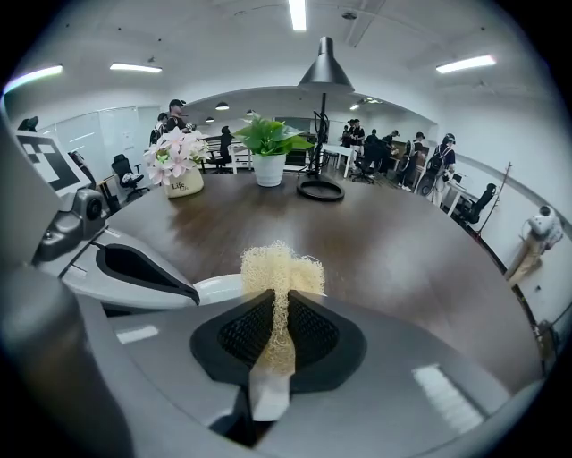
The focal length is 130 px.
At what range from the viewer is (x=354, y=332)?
0.049 meters

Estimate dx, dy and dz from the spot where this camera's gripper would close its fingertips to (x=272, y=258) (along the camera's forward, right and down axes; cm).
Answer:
(1.4, -0.4, -2.3)

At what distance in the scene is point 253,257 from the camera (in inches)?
5.18

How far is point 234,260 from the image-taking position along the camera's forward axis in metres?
0.173

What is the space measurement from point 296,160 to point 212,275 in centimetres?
414.2

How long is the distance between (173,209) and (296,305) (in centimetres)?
35.8

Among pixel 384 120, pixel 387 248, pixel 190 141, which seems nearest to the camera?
pixel 387 248

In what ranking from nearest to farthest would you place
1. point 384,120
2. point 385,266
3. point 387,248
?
point 385,266 < point 387,248 < point 384,120

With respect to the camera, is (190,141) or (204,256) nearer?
(204,256)

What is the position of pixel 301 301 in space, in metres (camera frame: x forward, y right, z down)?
(0.085, 0.012, 0.052)

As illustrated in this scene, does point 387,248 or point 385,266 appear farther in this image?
point 387,248

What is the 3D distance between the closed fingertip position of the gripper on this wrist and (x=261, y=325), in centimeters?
3.2

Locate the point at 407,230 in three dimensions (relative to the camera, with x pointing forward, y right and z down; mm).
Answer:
(243, 277, 12)

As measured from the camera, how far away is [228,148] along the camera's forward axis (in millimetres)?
2402

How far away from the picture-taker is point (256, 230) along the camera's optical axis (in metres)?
0.229

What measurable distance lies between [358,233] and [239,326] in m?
0.235

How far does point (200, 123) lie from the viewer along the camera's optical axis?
341.0 centimetres

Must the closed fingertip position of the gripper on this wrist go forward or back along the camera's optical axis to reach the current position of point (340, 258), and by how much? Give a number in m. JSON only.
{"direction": "forward", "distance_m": 0.075}

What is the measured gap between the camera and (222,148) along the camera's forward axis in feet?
8.443

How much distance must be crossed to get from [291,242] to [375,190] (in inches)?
16.62

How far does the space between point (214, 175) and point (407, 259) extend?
65.8 cm

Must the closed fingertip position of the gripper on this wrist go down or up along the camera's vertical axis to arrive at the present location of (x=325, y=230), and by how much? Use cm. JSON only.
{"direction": "up", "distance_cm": 4.3}

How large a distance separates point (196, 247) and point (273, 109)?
4.673 metres

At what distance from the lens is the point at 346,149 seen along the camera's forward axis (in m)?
2.903

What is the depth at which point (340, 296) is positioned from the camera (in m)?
0.134

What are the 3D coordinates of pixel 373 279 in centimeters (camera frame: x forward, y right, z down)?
(15.0, 11.4, 7.1)
